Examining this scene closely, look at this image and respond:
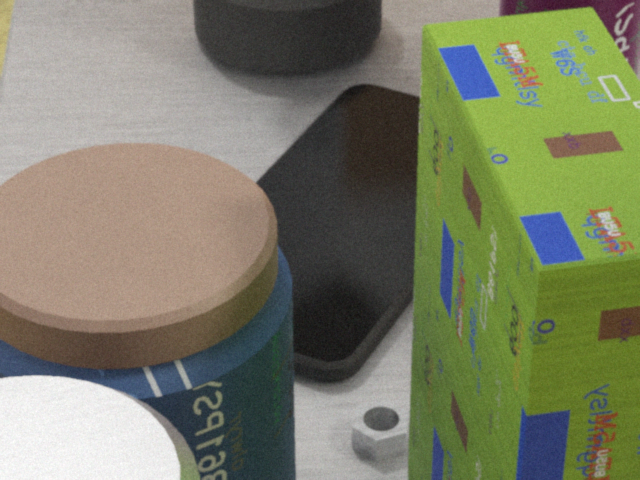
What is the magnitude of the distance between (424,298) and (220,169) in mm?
62

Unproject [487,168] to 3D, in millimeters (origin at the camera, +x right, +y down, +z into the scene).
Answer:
(34, -15, 354)

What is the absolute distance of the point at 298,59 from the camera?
66.8 cm

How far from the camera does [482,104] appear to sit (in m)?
0.37

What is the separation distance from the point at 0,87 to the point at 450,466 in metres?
0.32

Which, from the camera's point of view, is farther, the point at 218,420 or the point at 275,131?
the point at 275,131

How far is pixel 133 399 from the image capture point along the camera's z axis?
0.37 metres

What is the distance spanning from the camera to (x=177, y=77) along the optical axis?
676 millimetres

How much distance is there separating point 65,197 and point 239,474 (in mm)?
82

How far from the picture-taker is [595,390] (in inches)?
13.65

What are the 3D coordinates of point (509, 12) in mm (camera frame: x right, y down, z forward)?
(69, -83, 629)

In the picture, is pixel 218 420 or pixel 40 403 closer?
pixel 40 403

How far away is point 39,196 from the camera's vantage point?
436 millimetres

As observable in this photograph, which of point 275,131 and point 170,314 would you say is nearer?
point 170,314

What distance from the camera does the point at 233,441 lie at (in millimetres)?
426

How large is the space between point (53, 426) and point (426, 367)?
0.386 ft

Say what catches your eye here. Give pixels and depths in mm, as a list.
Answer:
- jar [156, 295]: 404 mm

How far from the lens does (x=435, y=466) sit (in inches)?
17.52
